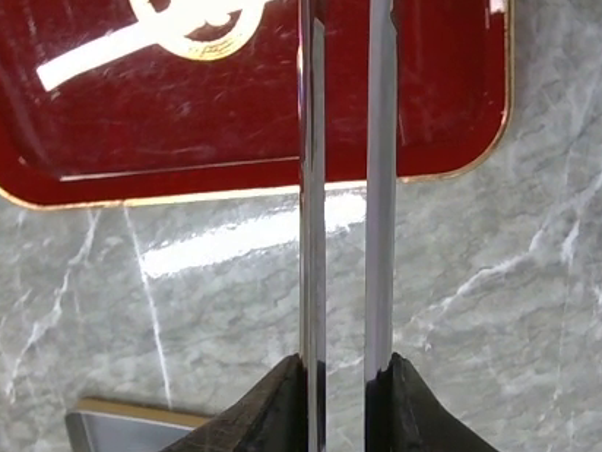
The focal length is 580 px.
Laterally, the red tray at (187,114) lies away from the gripper tips by 7 cm left.
From where the picture was taken, the red tray is about 25 cm away.
